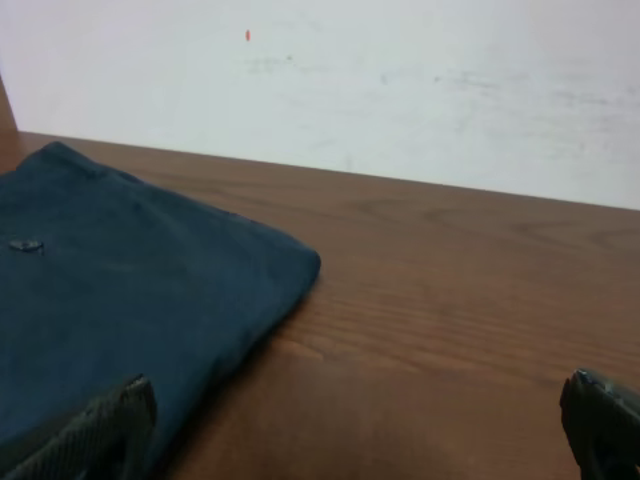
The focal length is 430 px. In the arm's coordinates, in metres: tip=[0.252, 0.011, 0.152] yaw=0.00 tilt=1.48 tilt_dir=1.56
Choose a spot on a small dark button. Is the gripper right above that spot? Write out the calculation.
Small dark button: at (23, 246)
Spot straight below the gripper: below the image
Offset right in the image ≈ -0.193 m
Offset up in the image ≈ 0.153 m
Image right, in the arm's axes = (cos(yaw), sin(yaw)) = (cos(0.00), sin(0.00)) = (1.000, 0.000)
Image up, in the arm's axes = (-sin(yaw), cos(yaw)) = (0.000, 1.000)
Move = offset right · image right + offset up · image up = -0.193 · (1.000, 0.000) + 0.153 · (0.000, 1.000) = (-0.193, 0.153) m
New position = tip + move = (0.252, 0.011) + (-0.193, 0.153) = (0.059, 0.164) m
Distance to move = √((-0.193)² + 0.153²) = 0.246 m
Lined up (within 0.02 m)? 0.246 ≥ 0.02, so no
